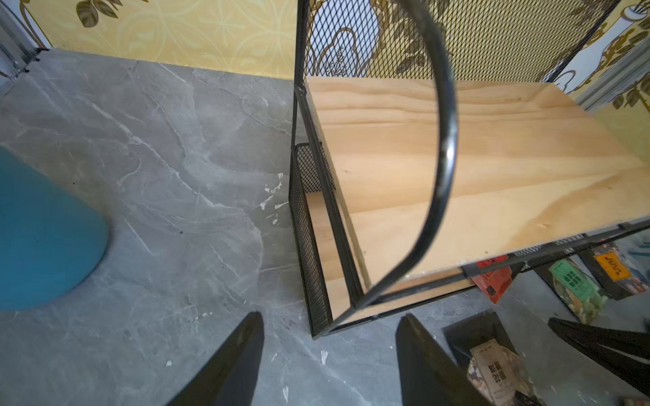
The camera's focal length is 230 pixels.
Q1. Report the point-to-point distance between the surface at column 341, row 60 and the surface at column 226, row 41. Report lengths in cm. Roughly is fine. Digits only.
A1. 20

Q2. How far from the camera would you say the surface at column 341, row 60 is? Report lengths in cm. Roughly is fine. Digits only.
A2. 41

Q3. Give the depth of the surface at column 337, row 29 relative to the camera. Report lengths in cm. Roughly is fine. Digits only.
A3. 38

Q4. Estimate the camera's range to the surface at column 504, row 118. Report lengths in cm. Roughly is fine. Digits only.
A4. 20

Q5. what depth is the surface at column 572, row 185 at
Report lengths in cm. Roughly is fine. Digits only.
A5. 16

